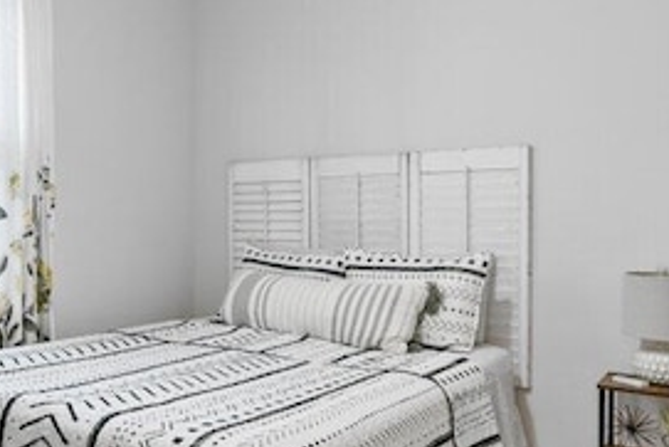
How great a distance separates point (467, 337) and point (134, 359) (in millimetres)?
1270

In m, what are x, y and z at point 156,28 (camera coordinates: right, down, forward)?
(-0.91, -1.00, 3.84)

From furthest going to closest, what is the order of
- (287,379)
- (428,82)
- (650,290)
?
(428,82), (650,290), (287,379)

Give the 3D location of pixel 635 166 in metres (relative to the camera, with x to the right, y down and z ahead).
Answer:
(1.07, -0.22, 3.19)

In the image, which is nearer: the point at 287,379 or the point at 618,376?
the point at 287,379

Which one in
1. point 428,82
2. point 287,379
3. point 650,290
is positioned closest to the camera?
point 287,379

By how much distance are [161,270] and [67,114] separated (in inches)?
38.6

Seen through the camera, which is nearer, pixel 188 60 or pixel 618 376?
pixel 618 376

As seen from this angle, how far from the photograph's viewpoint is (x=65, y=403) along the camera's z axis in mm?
1968

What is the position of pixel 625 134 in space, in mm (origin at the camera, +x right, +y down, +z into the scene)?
(1047, -338, 3201)

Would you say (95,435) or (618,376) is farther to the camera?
(618,376)

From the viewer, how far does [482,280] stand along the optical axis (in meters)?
3.21

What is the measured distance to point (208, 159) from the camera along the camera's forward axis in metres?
4.08

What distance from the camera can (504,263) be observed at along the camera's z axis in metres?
3.36

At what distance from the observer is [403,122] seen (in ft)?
11.8

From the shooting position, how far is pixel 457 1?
137 inches

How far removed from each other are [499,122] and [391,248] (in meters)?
0.70

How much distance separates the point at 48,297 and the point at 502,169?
6.32ft

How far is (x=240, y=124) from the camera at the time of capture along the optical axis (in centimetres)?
398

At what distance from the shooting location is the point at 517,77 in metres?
3.37

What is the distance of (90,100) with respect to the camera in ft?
11.2

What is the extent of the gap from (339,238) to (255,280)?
19.2 inches

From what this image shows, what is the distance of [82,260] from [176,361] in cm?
103
